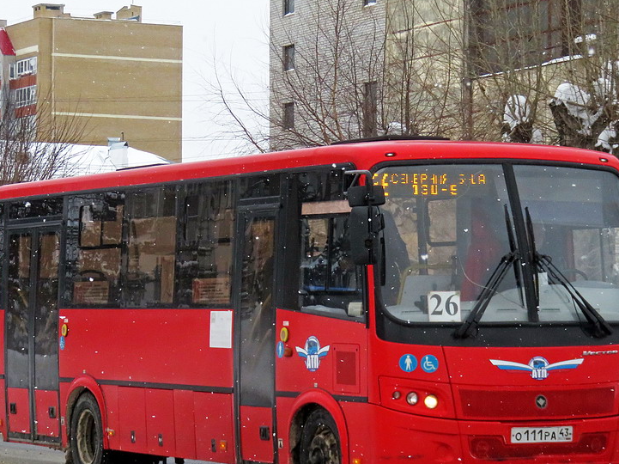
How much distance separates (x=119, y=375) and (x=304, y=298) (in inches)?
133

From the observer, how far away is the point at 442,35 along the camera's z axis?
29.9 meters

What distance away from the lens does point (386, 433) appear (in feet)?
35.0

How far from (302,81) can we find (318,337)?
59.4ft

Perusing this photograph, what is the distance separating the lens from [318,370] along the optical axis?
1148cm

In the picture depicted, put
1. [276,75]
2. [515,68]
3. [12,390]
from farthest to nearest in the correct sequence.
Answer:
[276,75], [515,68], [12,390]

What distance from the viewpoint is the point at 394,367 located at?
1073cm

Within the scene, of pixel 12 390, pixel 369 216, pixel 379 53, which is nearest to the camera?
pixel 369 216

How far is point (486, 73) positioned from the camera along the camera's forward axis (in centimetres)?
2532

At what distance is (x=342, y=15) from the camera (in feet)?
96.9

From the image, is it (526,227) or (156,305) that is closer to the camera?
(526,227)

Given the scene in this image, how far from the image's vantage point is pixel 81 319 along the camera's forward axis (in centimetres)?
1529

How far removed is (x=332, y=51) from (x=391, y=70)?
195 cm

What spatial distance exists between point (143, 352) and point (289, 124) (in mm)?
15619

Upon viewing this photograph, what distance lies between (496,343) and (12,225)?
7750mm

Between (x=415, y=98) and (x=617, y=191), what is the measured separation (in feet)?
50.7

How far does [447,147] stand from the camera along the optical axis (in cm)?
1141

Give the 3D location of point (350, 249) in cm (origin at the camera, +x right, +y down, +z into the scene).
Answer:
(29, 12, 1108)

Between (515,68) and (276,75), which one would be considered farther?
(276,75)

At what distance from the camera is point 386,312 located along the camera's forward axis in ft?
35.5

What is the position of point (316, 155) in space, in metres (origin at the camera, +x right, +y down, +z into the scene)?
(0.05, -0.58, 11.81)

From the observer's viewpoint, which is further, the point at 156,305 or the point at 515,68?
the point at 515,68

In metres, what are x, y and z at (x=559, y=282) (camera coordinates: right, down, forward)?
(1.79, 0.36, 11.17)
